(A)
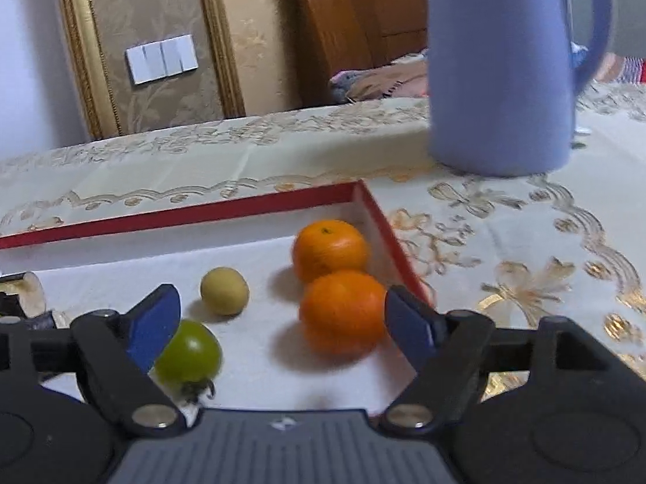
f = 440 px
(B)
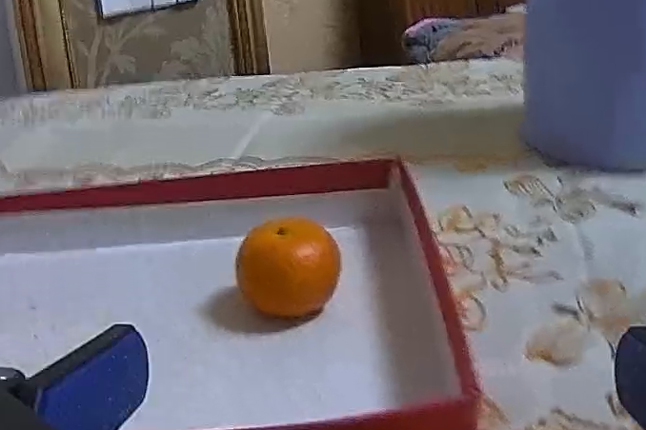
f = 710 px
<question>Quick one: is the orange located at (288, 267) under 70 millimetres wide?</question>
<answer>yes</answer>
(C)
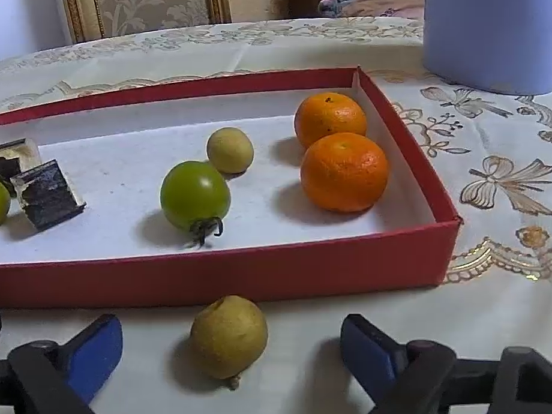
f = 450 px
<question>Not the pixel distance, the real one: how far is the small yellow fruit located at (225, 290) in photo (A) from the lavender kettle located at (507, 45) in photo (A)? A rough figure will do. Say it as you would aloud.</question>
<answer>two hundred eighty-nine millimetres</answer>
